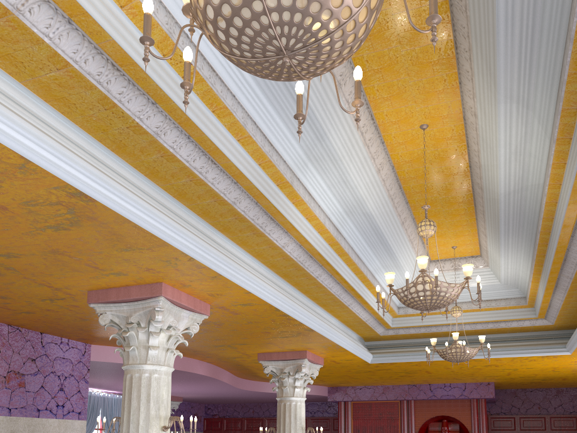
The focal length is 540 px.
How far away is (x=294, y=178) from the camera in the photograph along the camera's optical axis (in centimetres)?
593

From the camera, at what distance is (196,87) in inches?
173

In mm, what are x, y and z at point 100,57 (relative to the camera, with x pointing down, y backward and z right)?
(-951, -3773, -1179)

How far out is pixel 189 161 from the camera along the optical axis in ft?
15.8

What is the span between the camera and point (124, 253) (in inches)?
204

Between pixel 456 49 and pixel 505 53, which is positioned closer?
pixel 505 53

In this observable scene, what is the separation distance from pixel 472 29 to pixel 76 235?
361 centimetres

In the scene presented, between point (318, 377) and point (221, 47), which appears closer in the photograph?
point (221, 47)

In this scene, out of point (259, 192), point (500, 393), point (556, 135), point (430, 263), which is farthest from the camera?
point (500, 393)

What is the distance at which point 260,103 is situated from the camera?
5048 mm

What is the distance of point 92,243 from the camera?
194 inches

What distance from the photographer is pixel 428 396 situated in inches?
598

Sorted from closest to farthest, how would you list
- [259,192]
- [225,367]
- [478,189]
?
[259,192], [478,189], [225,367]

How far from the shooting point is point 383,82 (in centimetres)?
573

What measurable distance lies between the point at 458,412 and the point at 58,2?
585 inches

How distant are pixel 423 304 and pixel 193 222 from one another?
252 centimetres

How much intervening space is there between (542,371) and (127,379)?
10.5 metres

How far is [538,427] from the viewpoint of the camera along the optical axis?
15719mm

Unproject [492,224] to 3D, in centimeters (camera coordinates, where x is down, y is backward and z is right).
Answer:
(12, -790, 290)

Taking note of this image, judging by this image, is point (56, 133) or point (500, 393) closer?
point (56, 133)

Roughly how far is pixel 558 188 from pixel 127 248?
171 inches

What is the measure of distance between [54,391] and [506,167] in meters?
7.56

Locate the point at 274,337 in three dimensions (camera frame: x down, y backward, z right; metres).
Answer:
(1.97, -8.86, -0.23)
